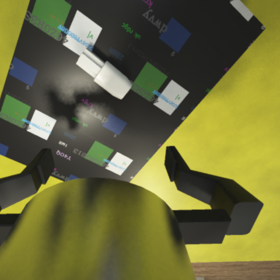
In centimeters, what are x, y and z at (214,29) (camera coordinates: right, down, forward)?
(4.8, -7.3, 12.2)

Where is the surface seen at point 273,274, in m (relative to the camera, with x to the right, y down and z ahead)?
(1.440, 1.473, 2.067)

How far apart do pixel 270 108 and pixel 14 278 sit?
0.747 feet

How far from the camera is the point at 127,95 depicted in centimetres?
13.7

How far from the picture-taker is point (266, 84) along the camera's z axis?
176 millimetres

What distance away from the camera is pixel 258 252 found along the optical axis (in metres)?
0.334

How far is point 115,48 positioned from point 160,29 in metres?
0.032

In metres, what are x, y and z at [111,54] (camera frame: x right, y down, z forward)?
(-0.021, -0.060, 0.122)

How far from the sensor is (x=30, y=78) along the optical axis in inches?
4.83

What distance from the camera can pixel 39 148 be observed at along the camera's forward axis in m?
0.153

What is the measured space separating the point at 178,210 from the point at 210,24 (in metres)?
0.118

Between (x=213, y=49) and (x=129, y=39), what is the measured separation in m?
0.059

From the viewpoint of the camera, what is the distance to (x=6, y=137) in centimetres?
14.4

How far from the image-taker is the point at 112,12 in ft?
0.359

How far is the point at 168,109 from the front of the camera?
147 millimetres

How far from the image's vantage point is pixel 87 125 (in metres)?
0.146
